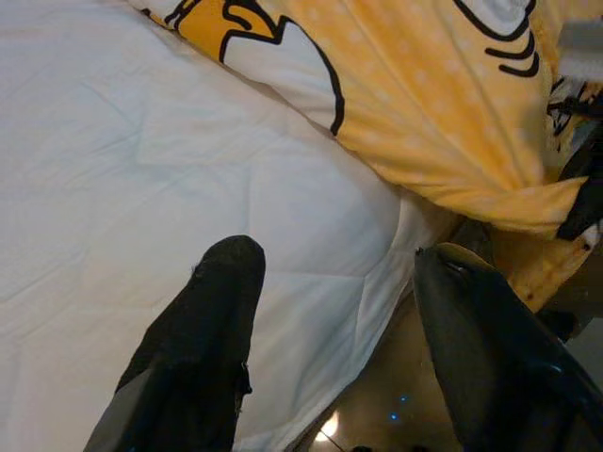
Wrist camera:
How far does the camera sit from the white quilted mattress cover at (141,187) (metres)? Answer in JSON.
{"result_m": 0.282}

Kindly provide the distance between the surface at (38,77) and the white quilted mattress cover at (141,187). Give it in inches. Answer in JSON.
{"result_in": 6.7}

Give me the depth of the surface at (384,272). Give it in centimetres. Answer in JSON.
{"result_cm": 30.6}

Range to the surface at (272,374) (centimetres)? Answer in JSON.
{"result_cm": 25.7}

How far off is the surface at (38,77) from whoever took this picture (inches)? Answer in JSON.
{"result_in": 13.5}

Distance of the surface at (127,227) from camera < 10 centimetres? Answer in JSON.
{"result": false}

